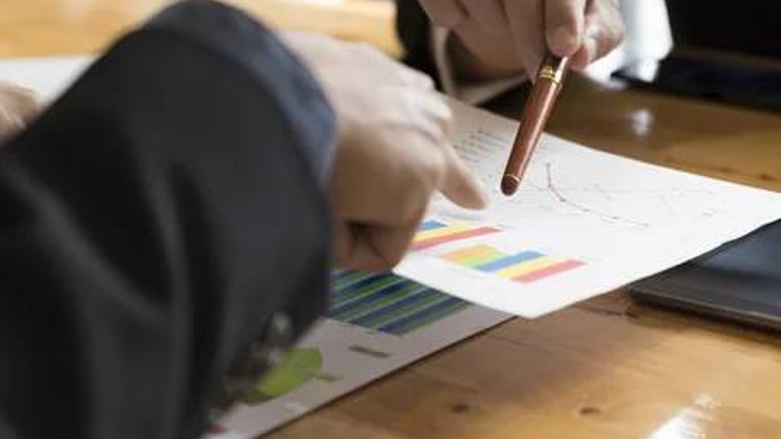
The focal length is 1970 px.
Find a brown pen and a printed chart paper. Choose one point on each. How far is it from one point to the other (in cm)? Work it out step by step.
Brown pen: pixel (534, 120), depth ≈ 124.0 cm
Printed chart paper: pixel (573, 222), depth ≈ 115.9 cm
Offset in the image plane ≈ 6.8 cm
Depth offset = 124.0 - 115.9 = 8.1 cm
Total distance = √(offset in the image plane² + depth offset²) = √(6.8² + 8.1²) = 10.6 cm
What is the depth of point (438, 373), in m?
1.051
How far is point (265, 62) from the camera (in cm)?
90.4
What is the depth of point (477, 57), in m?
1.520
